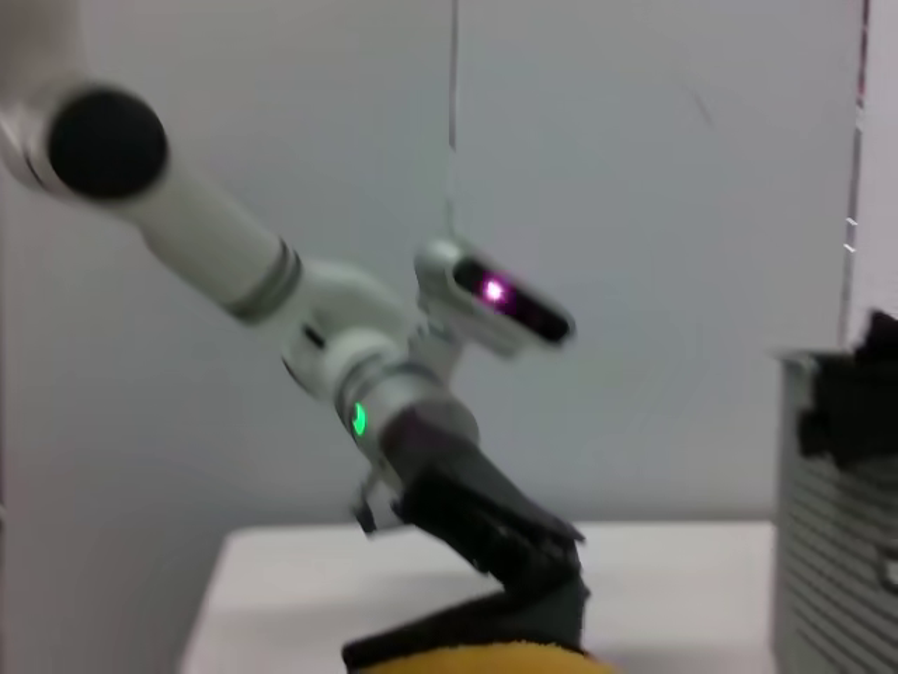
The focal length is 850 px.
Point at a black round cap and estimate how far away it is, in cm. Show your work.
Position in the image: (107, 148)
Edge pixels: (67, 185), (147, 106)
Apparent span = √((147 - 67)² + (185 - 106)²) = 112 px
Real span ≈ 5.4 cm
Depth = focal length × real span / apparent span = 850 × 5.4 / 112 = 41.0 cm
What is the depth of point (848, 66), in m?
0.82
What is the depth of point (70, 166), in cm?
40.8
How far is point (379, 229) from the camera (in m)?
0.80
